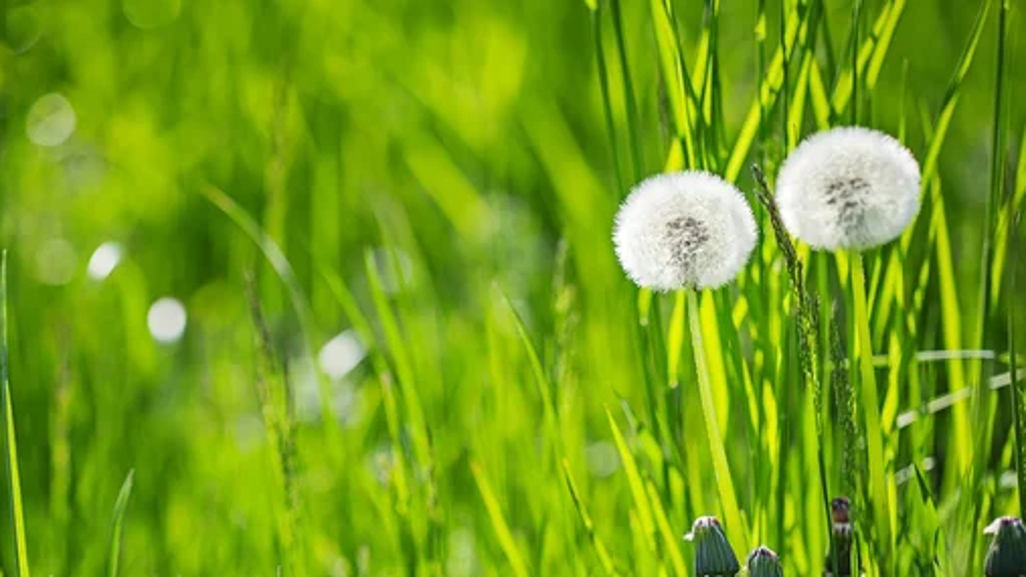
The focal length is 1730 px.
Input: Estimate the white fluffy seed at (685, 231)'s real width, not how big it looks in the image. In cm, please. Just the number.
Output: 4.5
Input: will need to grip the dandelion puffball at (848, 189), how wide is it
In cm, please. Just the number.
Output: 4.3
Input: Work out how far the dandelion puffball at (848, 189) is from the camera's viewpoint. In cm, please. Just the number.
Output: 52.4
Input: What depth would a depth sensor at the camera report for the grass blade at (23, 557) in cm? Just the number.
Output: 57.0
